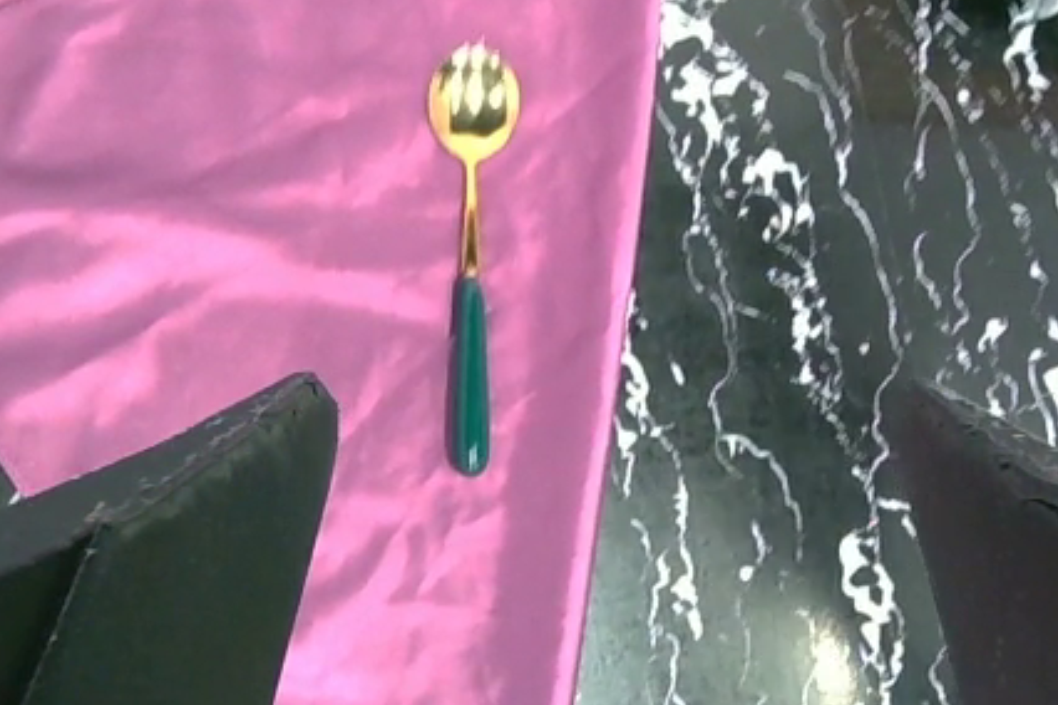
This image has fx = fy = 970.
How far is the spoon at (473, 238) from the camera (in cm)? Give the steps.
Real size ≈ 19.0 cm
Edge pixels: (473, 45), (473, 475)
Size in the image = 475 - 45 = 430 px
Depth = focal length * real size / size in the image = 970 * 19.0 / 430 = 42.9 cm
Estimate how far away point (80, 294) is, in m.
0.366
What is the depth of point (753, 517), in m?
0.446
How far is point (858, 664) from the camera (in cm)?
44.9
